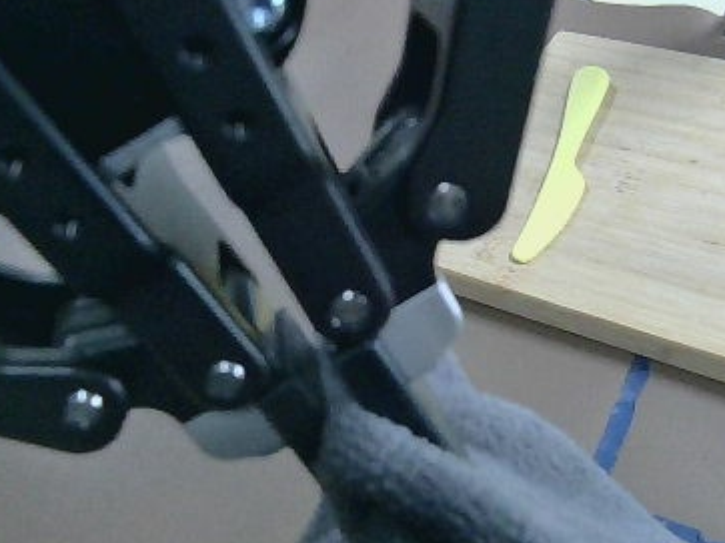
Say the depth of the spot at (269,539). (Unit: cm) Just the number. 39.1
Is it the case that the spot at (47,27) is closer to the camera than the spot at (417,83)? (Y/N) Y
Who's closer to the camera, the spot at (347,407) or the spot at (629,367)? spot at (347,407)
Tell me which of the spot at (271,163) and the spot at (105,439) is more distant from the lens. spot at (105,439)
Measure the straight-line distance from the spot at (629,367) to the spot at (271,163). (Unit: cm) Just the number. 34.9
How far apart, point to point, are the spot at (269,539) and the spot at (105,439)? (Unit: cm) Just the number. 26.8
